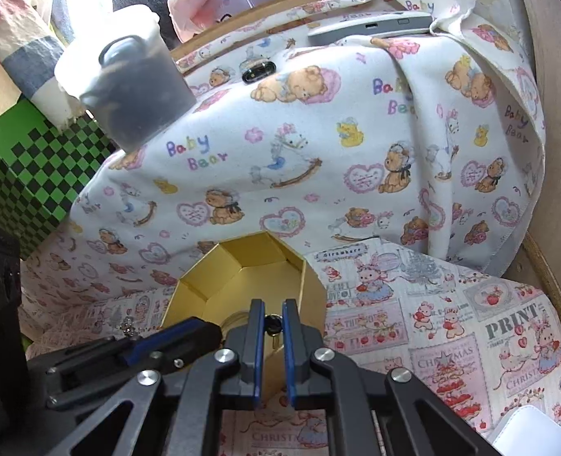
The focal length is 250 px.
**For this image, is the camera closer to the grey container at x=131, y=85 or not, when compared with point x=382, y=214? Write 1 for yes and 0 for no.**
1

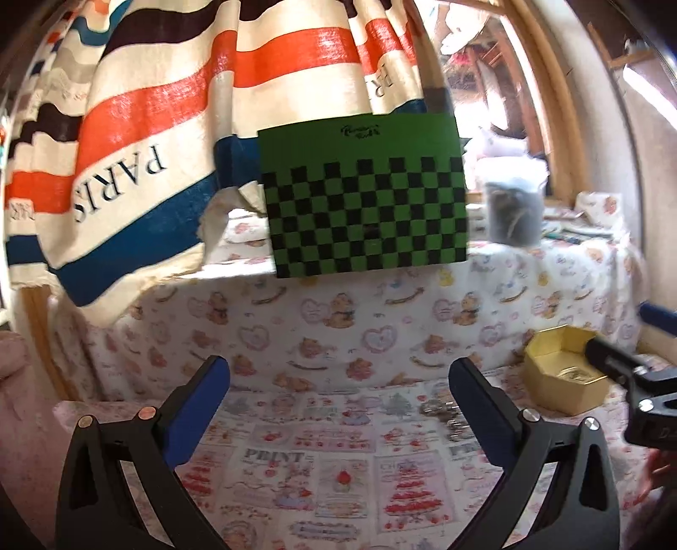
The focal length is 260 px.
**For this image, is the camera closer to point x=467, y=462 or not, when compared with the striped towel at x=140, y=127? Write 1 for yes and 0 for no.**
1

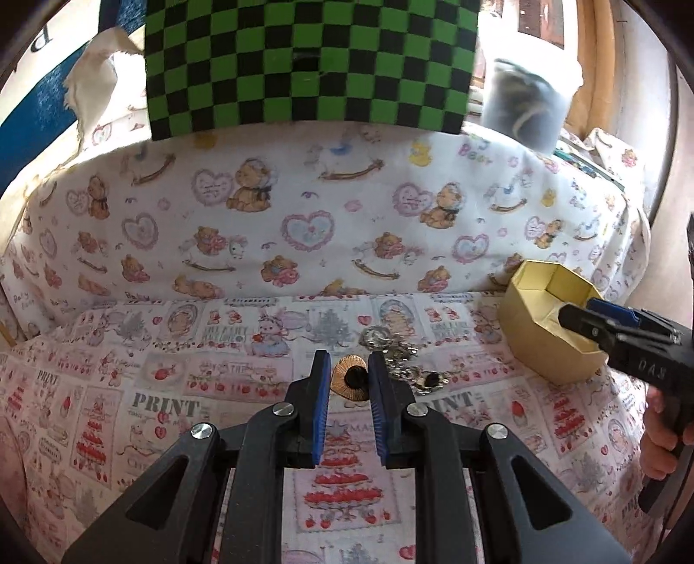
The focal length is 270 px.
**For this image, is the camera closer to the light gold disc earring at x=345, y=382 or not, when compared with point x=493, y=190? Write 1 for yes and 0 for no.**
1

